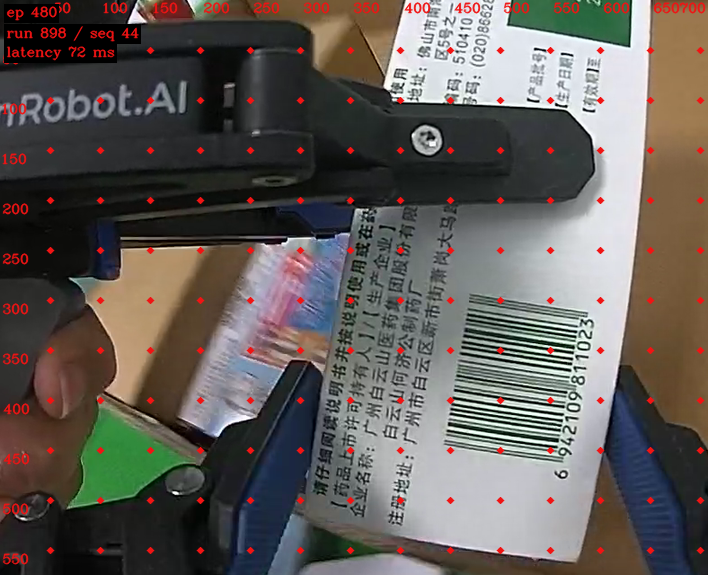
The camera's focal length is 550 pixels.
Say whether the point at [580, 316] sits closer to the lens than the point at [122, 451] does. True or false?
true
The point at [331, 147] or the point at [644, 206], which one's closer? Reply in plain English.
The point at [331, 147], I think.
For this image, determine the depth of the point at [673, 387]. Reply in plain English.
Roughly 18.0 cm.
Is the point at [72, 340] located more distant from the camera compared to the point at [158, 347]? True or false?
false
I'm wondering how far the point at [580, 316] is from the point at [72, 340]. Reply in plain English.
Around 10.1 cm.
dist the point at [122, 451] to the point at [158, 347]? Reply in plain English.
They're about 11.3 cm apart.
